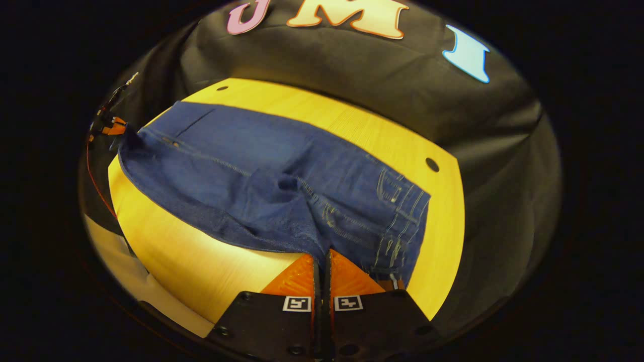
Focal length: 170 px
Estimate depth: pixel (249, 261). 20.7 centimetres
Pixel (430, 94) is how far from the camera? 35.2 centimetres
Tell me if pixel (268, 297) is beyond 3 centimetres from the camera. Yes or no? yes
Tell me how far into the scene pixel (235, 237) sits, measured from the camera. 21.4 centimetres
